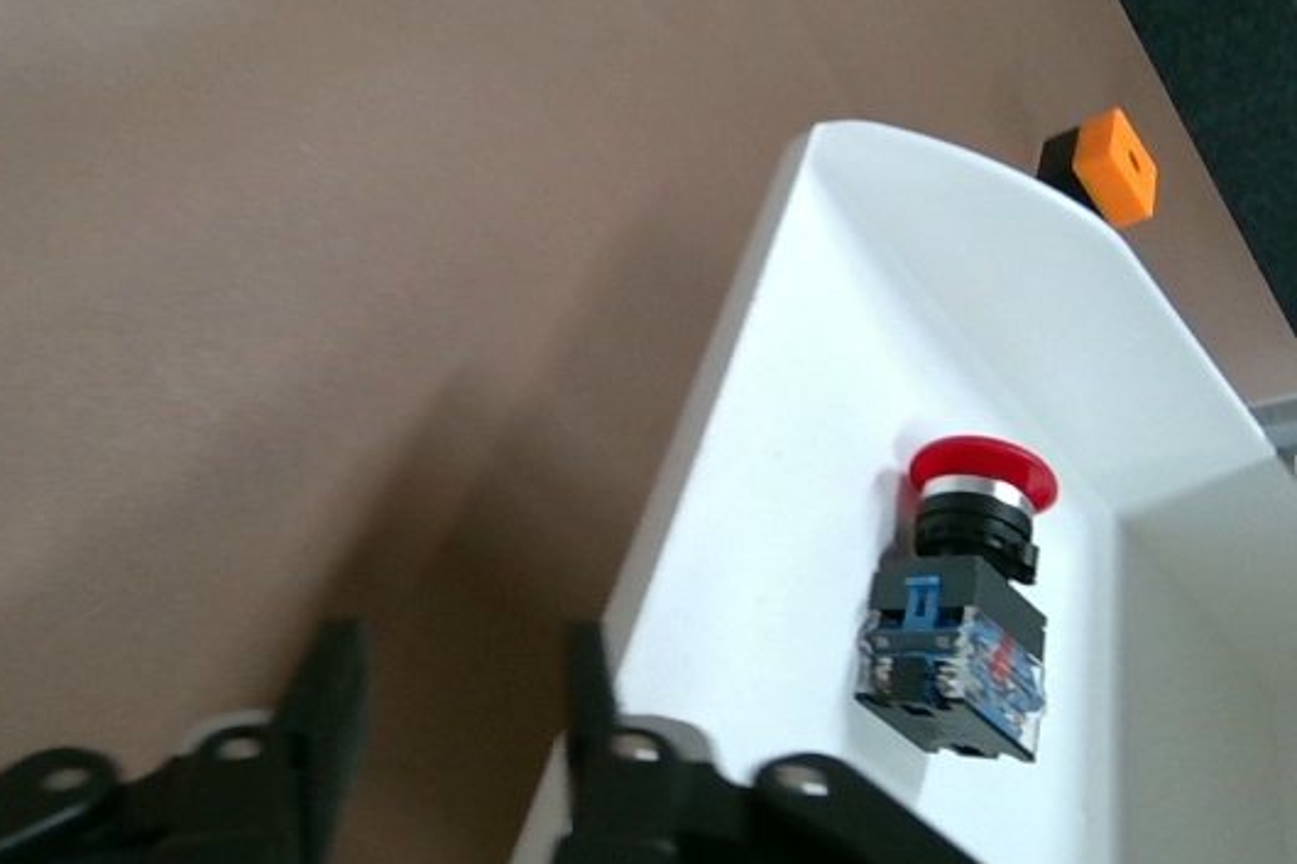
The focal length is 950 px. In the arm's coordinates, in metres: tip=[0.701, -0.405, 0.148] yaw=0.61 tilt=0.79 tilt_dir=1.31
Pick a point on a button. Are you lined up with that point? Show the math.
Button: at (965, 571)
Where the gripper would land, going straight down: (177, 723)
Error right in the picture ~ 0.139 m
Error up in the picture ~ 0.031 m
Picture right, in the arm's axes = (cos(yaw), sin(yaw)) = (cos(0.61), sin(0.61)) = (0.820, 0.573)
Picture up, in the arm's axes = (-sin(yaw), cos(yaw)) = (-0.573, 0.820)
Move = error right * picture right + error up * picture up = 0.139 * (0.820, 0.573) + 0.031 * (-0.573, 0.820) = (0.096, 0.105) m
Target = tip + move = (0.701, -0.405) + (0.096, 0.105) = (0.797, -0.300) m
Length of the move = sqrt(0.096**2 + 0.105**2) = 0.142 m
Lined up (within 0.02 m)? 0.142 >= 0.02, so no
